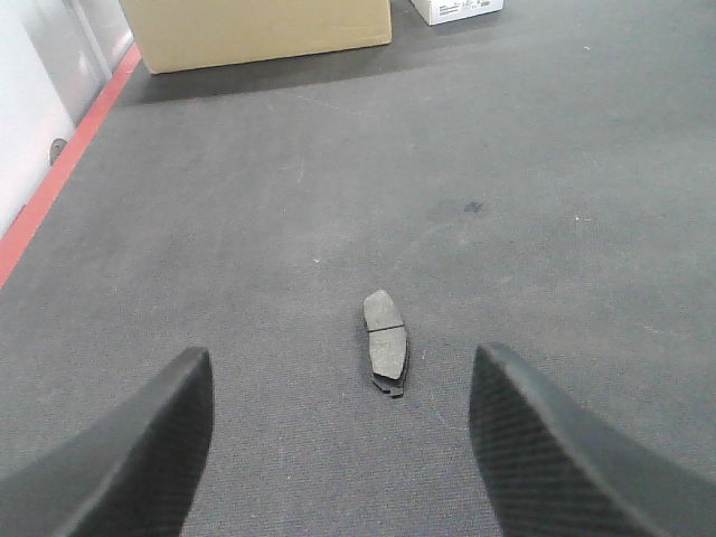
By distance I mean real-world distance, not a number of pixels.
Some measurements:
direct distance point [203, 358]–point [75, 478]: 4.0 centimetres
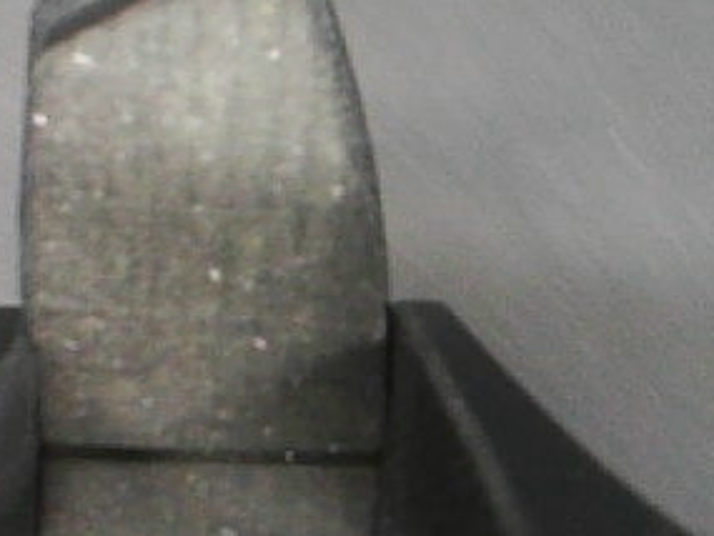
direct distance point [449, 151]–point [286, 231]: 16.1 centimetres
